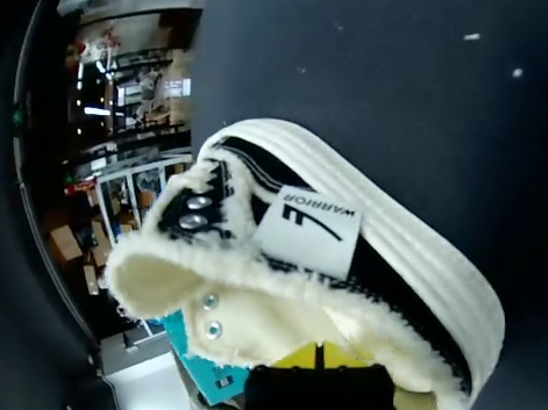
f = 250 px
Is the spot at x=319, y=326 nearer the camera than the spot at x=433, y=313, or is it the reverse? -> the spot at x=433, y=313
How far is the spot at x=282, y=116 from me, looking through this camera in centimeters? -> 17.9 centimetres
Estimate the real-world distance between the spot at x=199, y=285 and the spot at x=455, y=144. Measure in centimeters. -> 14.7 centimetres
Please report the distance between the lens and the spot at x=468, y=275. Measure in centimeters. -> 6.9 centimetres
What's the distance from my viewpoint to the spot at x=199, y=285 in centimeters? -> 13.3 centimetres
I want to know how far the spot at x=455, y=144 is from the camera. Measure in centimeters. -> 7.6 centimetres
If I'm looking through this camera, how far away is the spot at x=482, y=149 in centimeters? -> 6.6 centimetres
